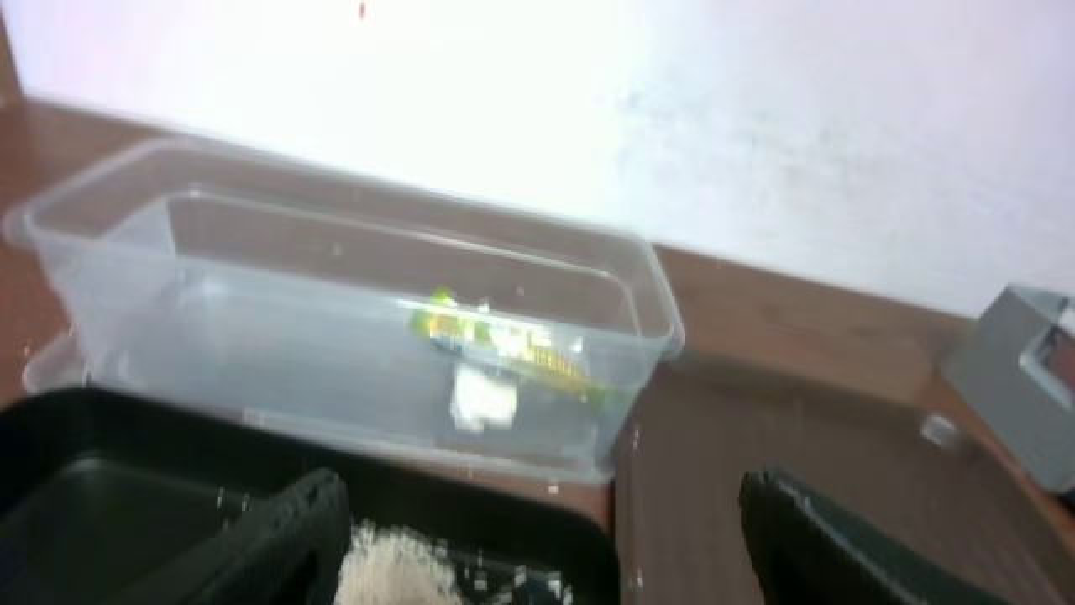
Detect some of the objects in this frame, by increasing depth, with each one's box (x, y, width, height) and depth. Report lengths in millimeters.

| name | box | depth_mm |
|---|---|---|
| black tray | [0, 388, 620, 217] | 247 |
| clear plastic container | [5, 139, 679, 343] | 253 |
| brown tray | [615, 356, 460, 249] | 358 |
| gray metal object | [942, 286, 133, 208] | 463 |

